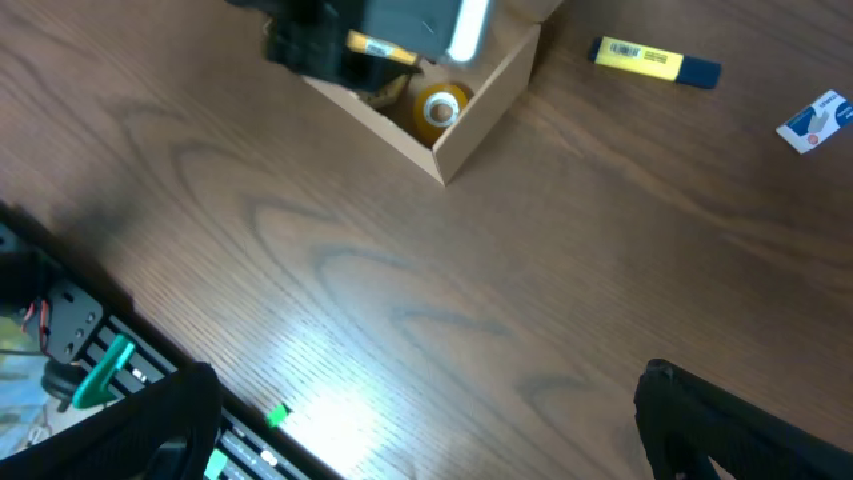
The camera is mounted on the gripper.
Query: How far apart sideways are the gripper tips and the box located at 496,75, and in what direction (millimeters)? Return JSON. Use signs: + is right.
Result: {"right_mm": 55}
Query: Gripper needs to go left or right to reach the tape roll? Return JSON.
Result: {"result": "right"}
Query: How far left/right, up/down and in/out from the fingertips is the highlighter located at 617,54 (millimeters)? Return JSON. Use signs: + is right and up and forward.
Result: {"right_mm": 184, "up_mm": 61, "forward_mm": 376}
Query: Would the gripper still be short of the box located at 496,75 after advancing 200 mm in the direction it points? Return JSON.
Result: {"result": true}
